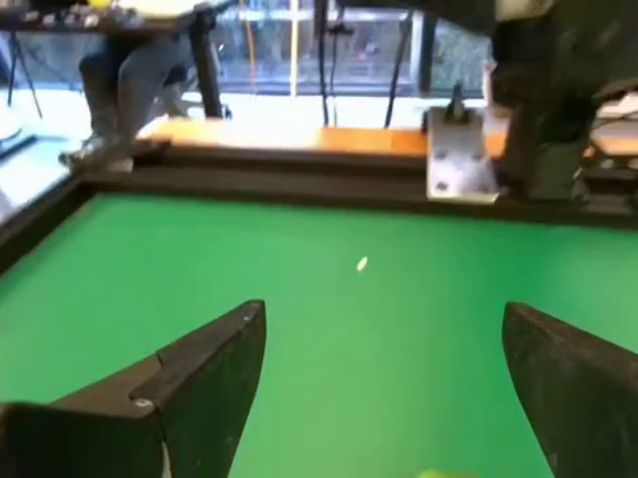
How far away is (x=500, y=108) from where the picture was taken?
0.285 meters

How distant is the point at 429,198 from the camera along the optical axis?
1.043 ft

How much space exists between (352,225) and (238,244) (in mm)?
83

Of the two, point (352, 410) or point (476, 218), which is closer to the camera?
point (352, 410)

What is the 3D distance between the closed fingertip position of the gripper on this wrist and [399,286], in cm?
15.5

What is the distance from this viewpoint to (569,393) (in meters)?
0.078

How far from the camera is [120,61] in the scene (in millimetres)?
1823

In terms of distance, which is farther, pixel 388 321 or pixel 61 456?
pixel 388 321

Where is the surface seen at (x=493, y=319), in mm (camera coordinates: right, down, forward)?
(97, 45, 231)

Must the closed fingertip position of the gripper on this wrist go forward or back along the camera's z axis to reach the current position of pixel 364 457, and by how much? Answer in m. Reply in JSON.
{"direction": "forward", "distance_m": 0.068}

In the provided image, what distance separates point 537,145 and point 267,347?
0.713 ft

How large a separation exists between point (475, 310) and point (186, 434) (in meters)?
0.206

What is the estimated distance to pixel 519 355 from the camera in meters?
0.095

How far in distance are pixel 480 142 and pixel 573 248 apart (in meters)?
0.119

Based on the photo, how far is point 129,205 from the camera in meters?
0.364

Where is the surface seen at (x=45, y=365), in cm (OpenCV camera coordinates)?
(-14.2, 6.6, 23.2)

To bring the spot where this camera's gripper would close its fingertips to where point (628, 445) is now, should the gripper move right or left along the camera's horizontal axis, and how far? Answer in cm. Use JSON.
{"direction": "right", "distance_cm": 3.1}

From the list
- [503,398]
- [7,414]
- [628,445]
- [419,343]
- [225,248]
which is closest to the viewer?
[7,414]

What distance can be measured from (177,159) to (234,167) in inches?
2.27

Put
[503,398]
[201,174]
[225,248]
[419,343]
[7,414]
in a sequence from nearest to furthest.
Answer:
[7,414] → [503,398] → [419,343] → [225,248] → [201,174]

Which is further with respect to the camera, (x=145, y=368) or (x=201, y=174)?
(x=201, y=174)

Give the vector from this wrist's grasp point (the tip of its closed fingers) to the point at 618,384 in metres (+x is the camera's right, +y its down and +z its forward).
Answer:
(0.031, 0.003, -0.043)

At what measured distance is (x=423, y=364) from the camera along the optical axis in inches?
8.32

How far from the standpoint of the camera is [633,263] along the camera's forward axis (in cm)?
25.7

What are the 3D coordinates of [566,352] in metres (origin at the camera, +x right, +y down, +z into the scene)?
(0.047, 0.022, 0.078)

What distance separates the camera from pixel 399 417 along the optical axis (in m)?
0.189

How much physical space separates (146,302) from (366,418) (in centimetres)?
15.2
